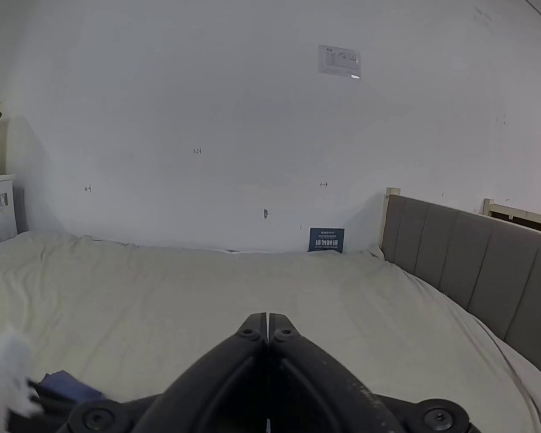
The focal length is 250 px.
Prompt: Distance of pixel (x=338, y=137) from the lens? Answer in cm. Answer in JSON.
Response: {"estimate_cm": 110.7}

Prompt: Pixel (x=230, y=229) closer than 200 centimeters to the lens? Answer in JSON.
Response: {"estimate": true}

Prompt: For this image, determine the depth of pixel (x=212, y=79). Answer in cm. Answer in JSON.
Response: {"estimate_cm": 102.7}

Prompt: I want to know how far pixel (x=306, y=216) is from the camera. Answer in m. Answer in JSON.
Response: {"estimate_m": 1.167}

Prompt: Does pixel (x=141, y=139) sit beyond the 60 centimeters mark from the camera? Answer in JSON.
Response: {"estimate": true}

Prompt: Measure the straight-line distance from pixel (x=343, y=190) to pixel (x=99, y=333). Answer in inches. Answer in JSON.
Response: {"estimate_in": 43.7}

